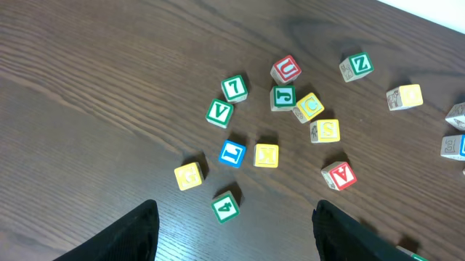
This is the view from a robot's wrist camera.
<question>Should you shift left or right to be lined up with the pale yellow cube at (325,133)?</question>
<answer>Confirmed: right.</answer>
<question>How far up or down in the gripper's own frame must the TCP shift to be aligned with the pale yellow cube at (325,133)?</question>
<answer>The gripper should go 7.3 cm down.</answer>
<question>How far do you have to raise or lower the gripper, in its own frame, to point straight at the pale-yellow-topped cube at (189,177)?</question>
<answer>It's 12.0 cm down.</answer>
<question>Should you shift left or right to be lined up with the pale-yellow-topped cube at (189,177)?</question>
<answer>Confirmed: left.</answer>
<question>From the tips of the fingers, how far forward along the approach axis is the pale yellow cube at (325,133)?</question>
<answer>Still 21.6 cm.</answer>
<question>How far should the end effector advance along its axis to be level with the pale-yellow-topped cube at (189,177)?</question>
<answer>Approx. 18.1 cm.</answer>
